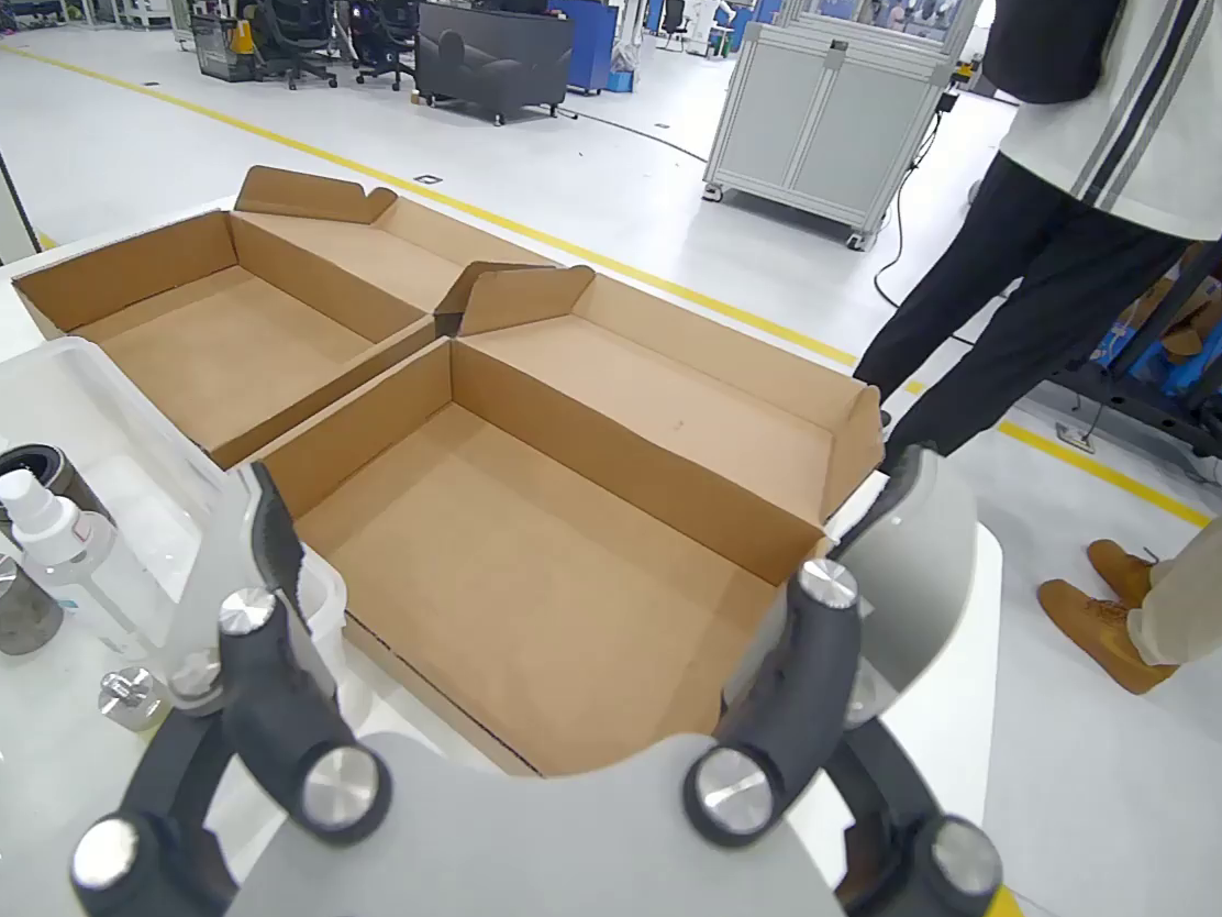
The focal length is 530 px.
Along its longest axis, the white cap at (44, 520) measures 4.5 cm.
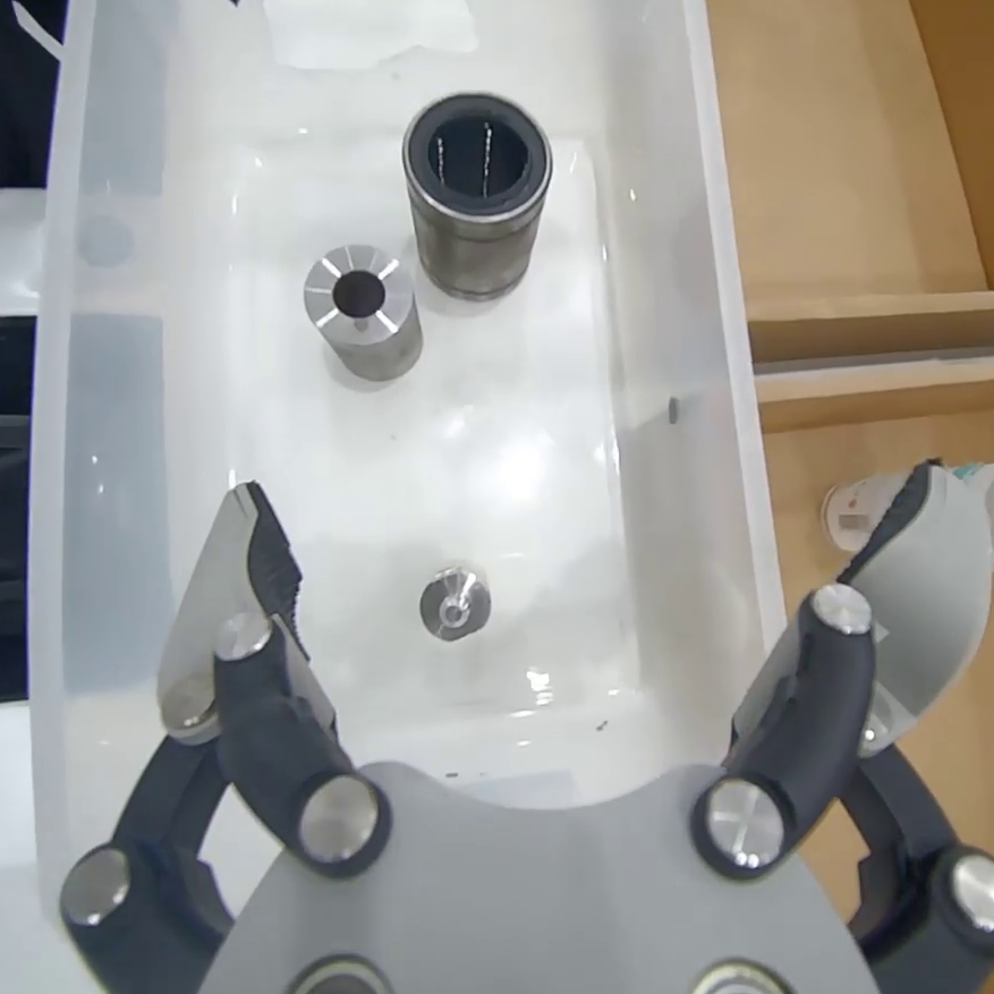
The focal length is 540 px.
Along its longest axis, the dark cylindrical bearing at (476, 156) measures 7.8 cm.
